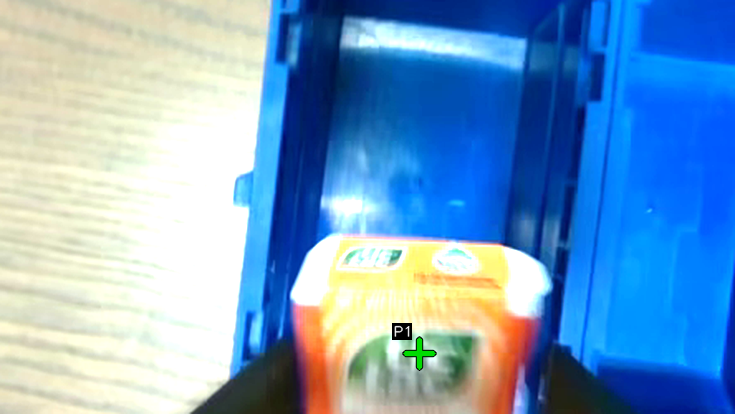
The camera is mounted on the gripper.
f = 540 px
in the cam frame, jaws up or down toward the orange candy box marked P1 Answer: Up
